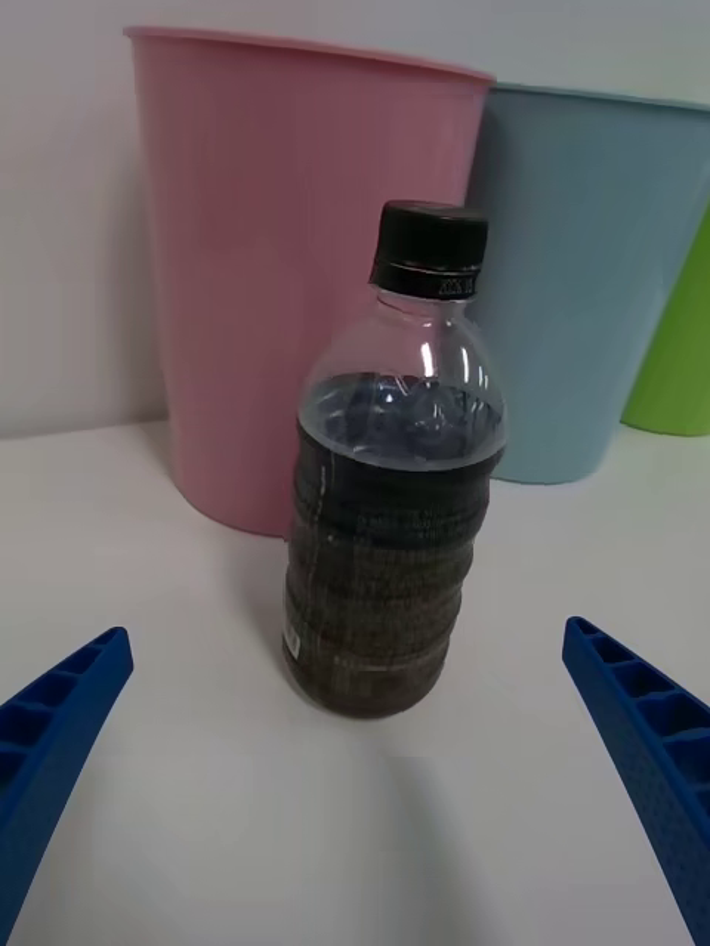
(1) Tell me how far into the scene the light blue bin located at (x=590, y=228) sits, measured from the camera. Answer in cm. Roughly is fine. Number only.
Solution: 30
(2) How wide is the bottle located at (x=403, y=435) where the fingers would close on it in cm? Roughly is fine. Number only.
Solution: 6
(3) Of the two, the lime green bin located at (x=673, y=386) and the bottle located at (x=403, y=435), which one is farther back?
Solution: lime green bin
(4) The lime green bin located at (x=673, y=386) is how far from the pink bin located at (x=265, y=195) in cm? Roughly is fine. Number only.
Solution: 37
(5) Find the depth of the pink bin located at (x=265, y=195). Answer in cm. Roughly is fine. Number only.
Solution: 23
